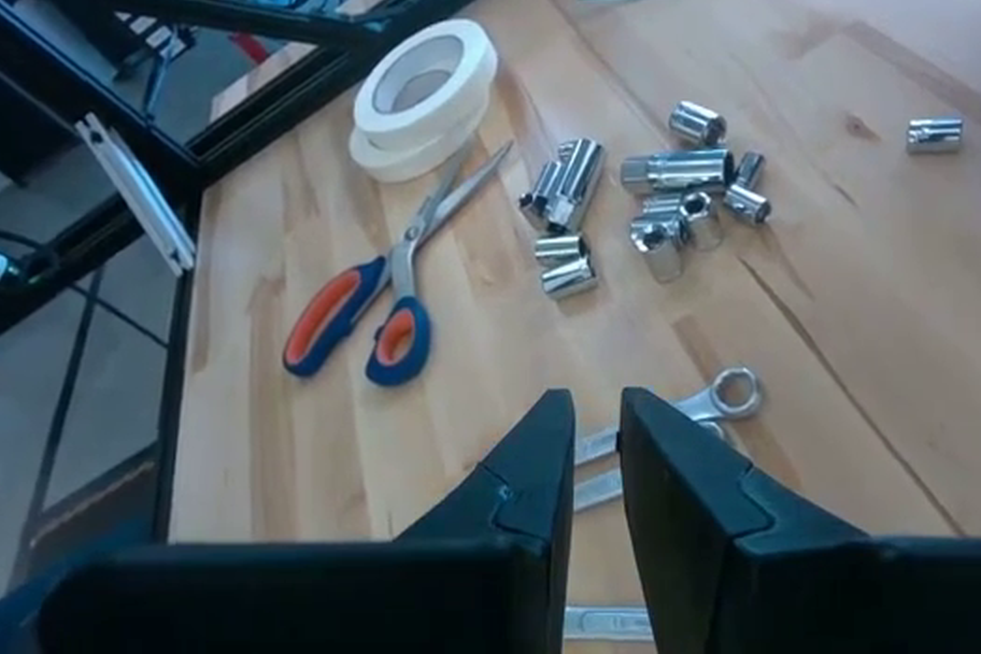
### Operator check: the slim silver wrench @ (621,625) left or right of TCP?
Going by the photo, right.

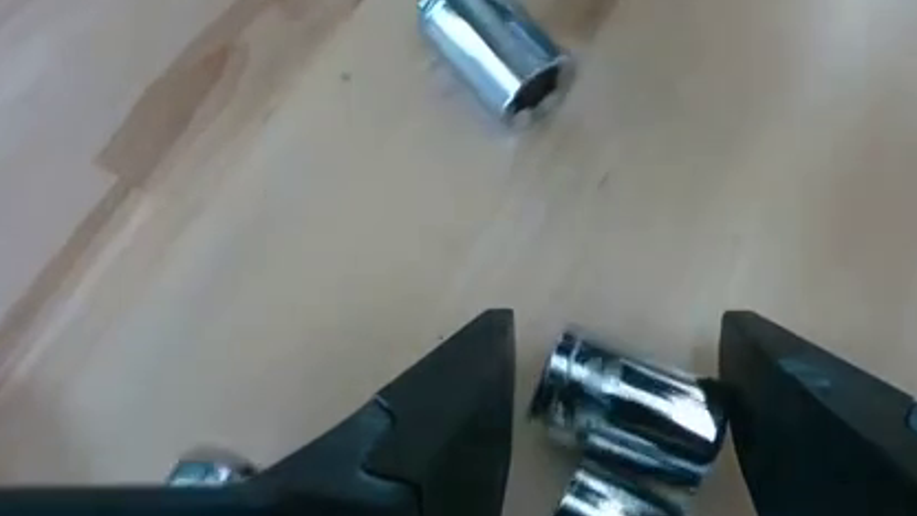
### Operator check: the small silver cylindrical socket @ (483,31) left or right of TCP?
Going by the photo, left.

